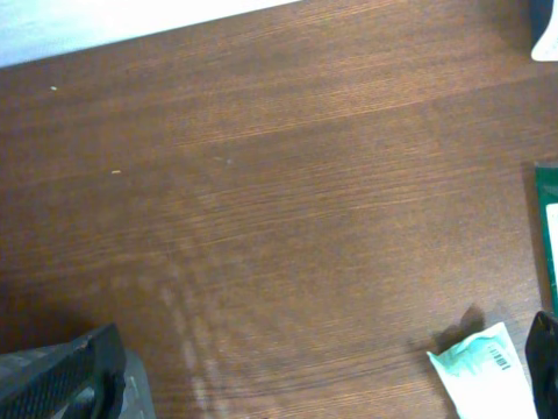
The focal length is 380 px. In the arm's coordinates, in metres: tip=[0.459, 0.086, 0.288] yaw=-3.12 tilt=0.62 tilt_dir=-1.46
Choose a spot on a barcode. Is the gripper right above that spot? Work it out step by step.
Barcode: pixel (496, 355)
Spot straight below the gripper: (332, 289)
Error right in the picture ≈ 0.151 m
Error up in the picture ≈ -0.057 m
Picture right, in the arm's axes = (cos(yaw), sin(yaw)) = (cos(-3.12), sin(-3.12)) = (-1.000, -0.022)
Picture up, in the arm's axes = (-sin(yaw), cos(yaw)) = (0.022, -1.000)
Move = error right · picture right + error up · picture up = 0.151 · (-1.000, -0.022) + (-0.057) · (0.022, -1.000) = (-0.152, 0.054) m
Goal = tip + move = (0.459, 0.086) + (-0.152, 0.054) = (0.307, 0.140) m
Length of the move = √((-0.152)² + 0.054²) = 0.161 m
Lined up (within 0.02 m)? 0.161 ≥ 0.02, so no
